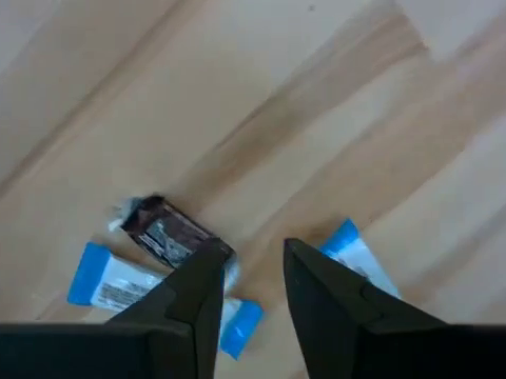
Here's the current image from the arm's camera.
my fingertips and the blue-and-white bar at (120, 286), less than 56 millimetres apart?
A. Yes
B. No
B
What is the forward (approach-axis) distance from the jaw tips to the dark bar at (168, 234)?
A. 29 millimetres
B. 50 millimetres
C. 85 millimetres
B
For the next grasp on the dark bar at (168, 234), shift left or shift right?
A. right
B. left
B
